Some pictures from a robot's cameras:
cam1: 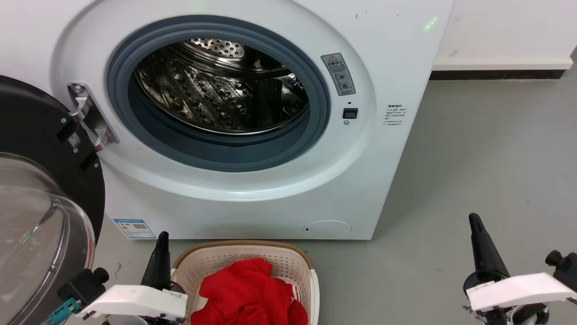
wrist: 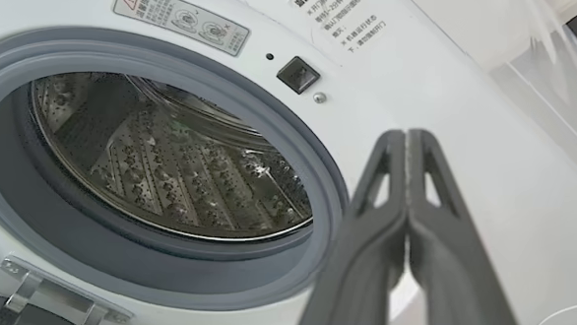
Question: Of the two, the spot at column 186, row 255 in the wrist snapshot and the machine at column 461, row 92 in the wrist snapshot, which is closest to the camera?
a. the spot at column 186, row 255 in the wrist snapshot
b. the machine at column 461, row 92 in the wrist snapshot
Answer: b

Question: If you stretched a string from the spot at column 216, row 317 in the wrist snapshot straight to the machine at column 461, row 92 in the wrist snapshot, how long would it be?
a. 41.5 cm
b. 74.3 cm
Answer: a

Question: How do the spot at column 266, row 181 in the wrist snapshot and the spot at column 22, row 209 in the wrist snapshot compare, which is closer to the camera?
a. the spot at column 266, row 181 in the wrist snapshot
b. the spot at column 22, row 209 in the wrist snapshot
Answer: b

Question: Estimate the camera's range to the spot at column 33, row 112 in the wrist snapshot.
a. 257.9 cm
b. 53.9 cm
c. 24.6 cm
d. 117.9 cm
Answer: b

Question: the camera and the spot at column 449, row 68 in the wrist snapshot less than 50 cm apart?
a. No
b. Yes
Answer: b

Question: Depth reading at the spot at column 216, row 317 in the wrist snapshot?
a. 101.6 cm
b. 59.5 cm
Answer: b

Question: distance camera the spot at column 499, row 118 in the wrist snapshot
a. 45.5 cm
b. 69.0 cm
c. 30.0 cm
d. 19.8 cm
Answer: c

